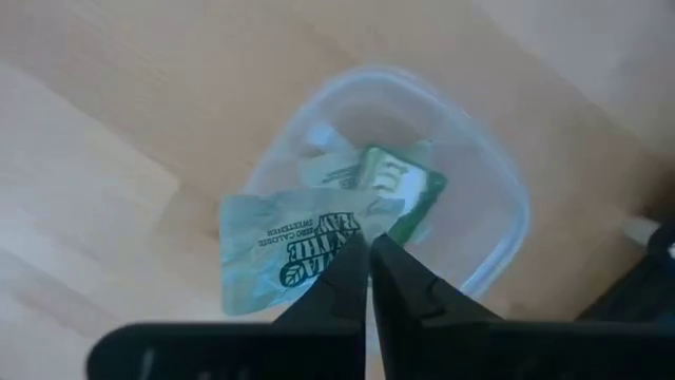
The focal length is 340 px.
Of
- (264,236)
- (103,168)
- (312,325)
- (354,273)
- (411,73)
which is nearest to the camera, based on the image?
(312,325)

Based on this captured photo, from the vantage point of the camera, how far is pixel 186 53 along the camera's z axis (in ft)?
0.49

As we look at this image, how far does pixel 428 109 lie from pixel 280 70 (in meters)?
0.07

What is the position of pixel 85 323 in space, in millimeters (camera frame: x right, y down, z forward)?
(-144, 77, 195)

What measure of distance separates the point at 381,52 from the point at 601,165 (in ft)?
0.35

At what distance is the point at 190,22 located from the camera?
146mm

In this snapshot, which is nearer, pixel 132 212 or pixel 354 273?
pixel 354 273

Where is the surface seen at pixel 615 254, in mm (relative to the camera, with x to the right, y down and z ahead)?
(129, 31, 158)

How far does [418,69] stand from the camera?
0.14 metres

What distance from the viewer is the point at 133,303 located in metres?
0.19

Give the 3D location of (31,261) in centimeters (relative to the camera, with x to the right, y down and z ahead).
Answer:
(-16.8, 4.0, 18.6)

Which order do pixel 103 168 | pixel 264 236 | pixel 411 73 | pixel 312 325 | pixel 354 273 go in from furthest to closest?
pixel 103 168 → pixel 411 73 → pixel 264 236 → pixel 354 273 → pixel 312 325

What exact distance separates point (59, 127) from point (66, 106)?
0.01 m

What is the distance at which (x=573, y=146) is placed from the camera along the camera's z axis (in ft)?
0.48

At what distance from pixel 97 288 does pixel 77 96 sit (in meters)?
0.10

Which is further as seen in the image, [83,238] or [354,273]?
[83,238]

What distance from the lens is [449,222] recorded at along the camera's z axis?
16.6 cm

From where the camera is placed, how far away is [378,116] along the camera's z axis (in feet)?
0.50

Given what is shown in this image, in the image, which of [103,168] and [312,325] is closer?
[312,325]

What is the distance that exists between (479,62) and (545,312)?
0.413 feet

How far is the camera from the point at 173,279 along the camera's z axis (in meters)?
0.18

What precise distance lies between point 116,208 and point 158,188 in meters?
0.03

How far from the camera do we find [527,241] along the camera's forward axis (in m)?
0.16
